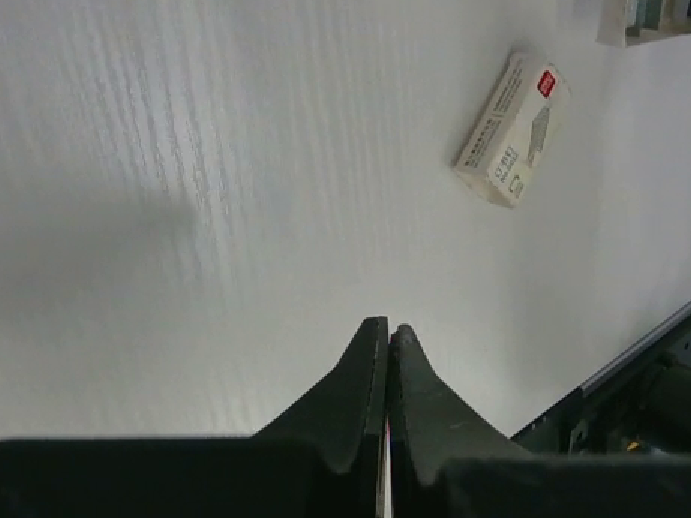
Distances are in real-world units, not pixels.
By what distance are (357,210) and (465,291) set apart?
0.079 m

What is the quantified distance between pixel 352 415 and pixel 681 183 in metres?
0.359

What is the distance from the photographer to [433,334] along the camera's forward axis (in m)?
0.259

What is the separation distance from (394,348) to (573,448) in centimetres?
29.9

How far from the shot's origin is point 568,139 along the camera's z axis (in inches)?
10.83

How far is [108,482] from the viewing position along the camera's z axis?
1.33 inches

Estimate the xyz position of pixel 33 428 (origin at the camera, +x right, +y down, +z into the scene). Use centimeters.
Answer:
(-8.6, 4.7, 16.5)

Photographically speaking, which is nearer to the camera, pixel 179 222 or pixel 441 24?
pixel 179 222

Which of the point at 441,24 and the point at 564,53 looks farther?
the point at 564,53

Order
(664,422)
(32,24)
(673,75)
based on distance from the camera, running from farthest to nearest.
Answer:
(664,422) > (673,75) > (32,24)

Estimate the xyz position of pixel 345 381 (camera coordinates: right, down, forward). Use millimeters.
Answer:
(0, 21, 102)

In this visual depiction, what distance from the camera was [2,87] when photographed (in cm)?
13.7

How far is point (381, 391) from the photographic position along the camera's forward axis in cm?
9.7

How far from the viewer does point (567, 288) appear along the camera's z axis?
31.8 cm

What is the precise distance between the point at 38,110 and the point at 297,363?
0.385 ft

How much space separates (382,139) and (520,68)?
0.224 feet

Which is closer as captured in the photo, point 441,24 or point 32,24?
point 32,24

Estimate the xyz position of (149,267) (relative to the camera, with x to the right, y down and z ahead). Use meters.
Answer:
(-0.056, 0.002, 0.171)

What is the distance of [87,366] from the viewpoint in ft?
0.555

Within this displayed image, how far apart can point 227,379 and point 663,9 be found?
22.5cm

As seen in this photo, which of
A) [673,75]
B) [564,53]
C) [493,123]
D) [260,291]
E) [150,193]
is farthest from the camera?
[673,75]

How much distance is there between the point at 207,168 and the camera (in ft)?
0.564

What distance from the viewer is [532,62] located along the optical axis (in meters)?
0.225
